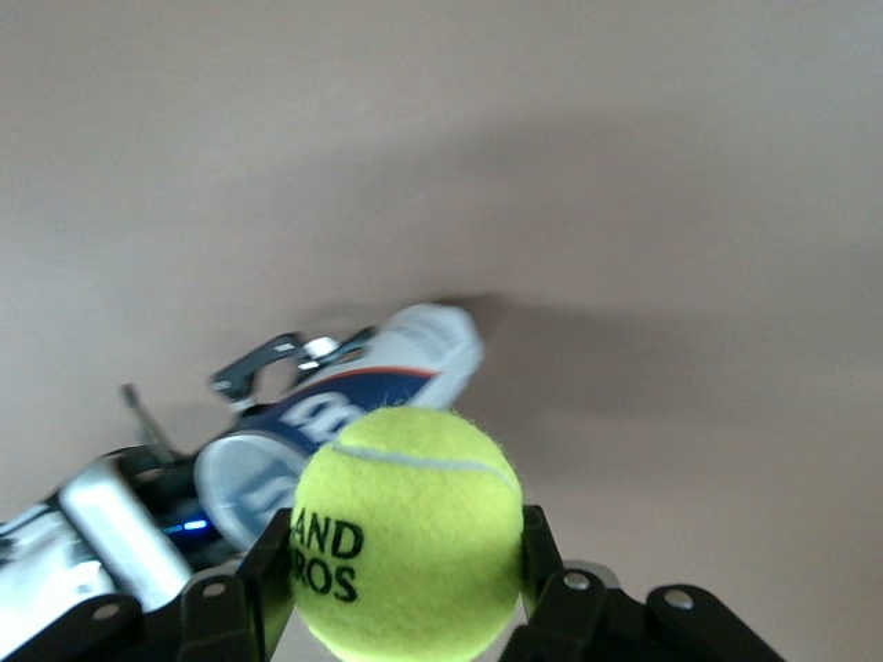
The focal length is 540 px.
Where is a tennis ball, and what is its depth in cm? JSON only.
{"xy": [406, 516], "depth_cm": 12.0}
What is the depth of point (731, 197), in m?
0.309
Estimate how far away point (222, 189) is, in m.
0.458
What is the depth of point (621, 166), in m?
0.327
